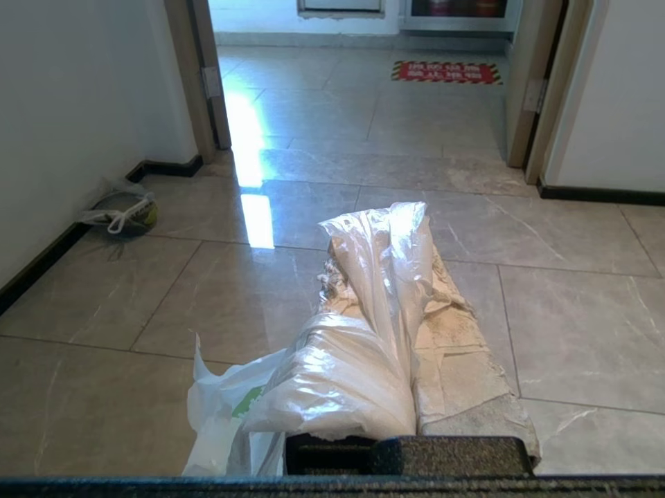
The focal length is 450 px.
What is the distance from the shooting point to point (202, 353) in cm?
97.1

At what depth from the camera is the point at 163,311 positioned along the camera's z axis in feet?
3.536

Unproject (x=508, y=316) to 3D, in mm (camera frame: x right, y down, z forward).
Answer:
(408, 157, 1034)

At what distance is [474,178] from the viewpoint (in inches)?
61.35

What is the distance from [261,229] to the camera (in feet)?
4.403

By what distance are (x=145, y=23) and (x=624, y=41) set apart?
134.9cm

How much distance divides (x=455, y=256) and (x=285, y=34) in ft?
8.339

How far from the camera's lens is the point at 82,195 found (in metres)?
1.334

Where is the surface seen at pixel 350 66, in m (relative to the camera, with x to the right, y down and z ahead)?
(0.109, -1.112, 2.726)

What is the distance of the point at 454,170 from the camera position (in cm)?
161.0

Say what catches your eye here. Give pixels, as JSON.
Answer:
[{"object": "trash bag", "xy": [343, 374]}]

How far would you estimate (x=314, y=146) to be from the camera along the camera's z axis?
180.2 centimetres

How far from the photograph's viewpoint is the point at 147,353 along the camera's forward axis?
3.206 ft

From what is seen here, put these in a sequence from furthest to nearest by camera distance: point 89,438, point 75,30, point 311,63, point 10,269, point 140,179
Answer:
1. point 311,63
2. point 140,179
3. point 75,30
4. point 10,269
5. point 89,438

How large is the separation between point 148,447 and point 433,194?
1083mm

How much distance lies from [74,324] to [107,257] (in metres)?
0.250

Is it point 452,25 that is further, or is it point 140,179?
point 452,25

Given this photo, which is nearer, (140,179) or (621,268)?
(621,268)
